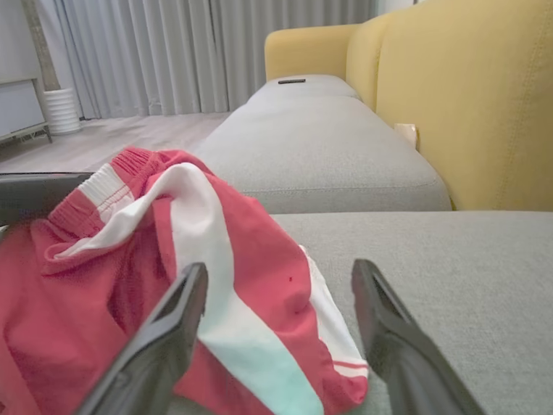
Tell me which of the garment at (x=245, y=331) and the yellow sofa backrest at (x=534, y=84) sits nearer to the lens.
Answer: The garment
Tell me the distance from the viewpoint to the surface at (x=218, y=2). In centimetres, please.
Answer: Roughly 350.2 cm
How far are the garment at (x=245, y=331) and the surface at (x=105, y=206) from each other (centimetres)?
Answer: Roughly 9.6 cm
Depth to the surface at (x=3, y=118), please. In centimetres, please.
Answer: Roughly 247.1 cm
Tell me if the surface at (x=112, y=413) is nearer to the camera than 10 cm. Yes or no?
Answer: Yes
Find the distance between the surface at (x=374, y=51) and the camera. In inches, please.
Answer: Roughly 63.7 in
